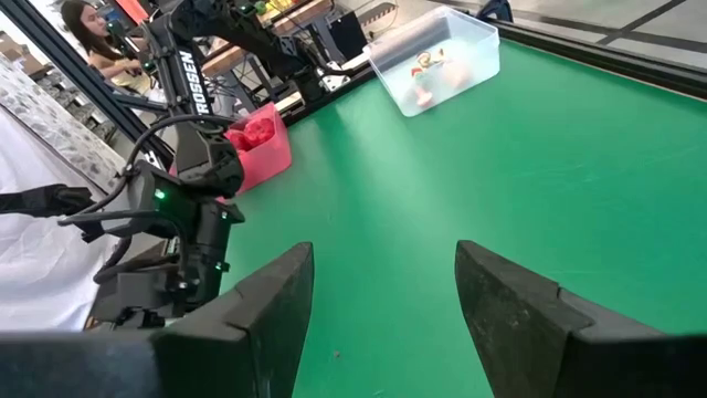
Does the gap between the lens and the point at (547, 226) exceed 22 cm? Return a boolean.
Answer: True
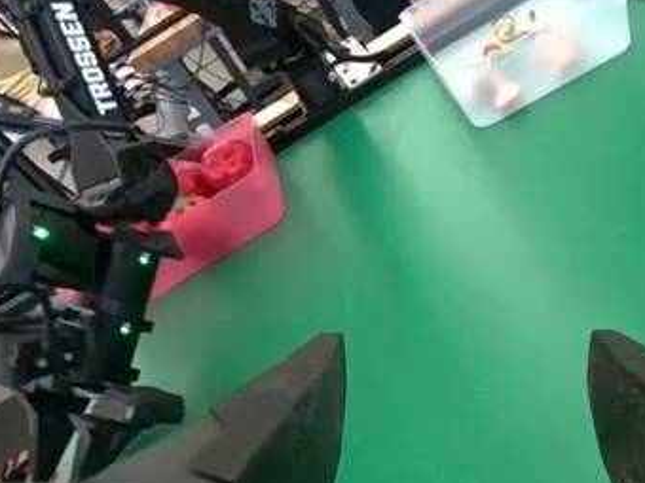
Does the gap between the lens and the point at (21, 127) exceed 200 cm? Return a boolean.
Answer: False
